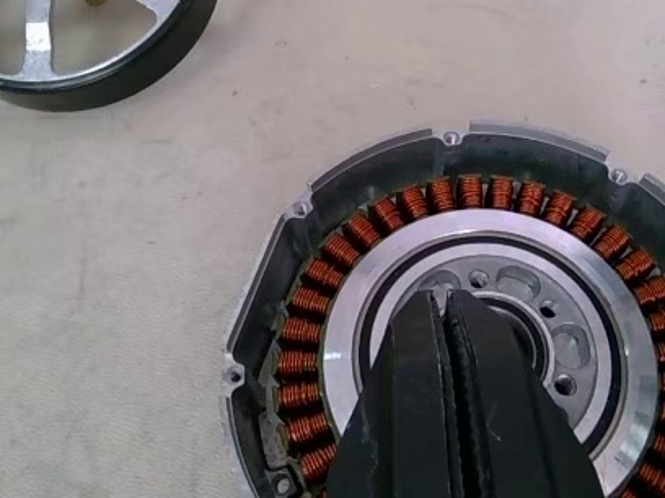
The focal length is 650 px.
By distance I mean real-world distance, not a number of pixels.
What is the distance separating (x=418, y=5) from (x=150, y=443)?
0.441 ft

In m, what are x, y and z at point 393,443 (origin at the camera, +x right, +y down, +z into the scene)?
(0.006, 0.020, 0.068)

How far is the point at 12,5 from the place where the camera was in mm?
190

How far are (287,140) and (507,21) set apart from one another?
71 mm

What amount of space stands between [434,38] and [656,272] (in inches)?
3.56

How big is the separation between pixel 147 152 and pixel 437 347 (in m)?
0.111

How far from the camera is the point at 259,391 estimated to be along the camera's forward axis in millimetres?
114

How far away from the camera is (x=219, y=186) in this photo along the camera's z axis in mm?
160

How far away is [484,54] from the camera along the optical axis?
170 mm

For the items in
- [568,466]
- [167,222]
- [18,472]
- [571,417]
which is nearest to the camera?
[568,466]

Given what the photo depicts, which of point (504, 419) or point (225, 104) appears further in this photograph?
point (225, 104)

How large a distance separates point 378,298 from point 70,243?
0.080 m

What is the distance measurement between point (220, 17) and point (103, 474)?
12.5 cm

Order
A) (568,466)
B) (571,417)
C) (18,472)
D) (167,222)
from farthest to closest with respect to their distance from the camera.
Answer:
(167,222) → (18,472) → (571,417) → (568,466)

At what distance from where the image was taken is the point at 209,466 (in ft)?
0.430

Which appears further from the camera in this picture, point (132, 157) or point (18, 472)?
point (132, 157)

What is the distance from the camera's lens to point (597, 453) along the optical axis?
10.3 cm

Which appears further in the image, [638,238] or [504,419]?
[638,238]

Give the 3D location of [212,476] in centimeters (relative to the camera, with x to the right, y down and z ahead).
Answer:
(-2.4, 4.5, 13.0)

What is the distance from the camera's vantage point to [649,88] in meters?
0.160

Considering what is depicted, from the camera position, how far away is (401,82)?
0.169 m

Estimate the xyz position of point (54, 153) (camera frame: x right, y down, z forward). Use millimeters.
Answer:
(-71, -25, 167)

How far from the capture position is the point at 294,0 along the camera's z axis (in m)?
0.186
